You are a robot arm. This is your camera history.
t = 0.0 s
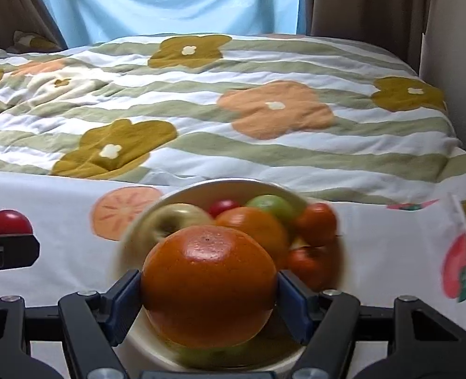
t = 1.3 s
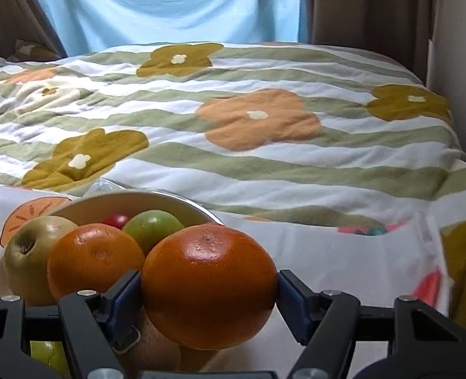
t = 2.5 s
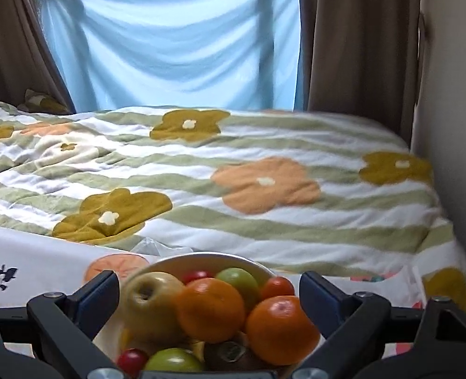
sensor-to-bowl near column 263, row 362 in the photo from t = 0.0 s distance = 22 cm
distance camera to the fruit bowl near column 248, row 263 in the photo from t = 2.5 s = 37 cm
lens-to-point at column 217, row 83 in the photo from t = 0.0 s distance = 95 cm
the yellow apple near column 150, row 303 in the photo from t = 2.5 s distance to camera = 29 cm
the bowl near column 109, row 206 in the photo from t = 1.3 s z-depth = 28 cm
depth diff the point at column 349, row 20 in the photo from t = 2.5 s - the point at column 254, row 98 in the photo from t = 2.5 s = -42 cm
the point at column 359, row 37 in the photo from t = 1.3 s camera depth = 119 cm
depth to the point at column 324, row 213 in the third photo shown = 80 cm
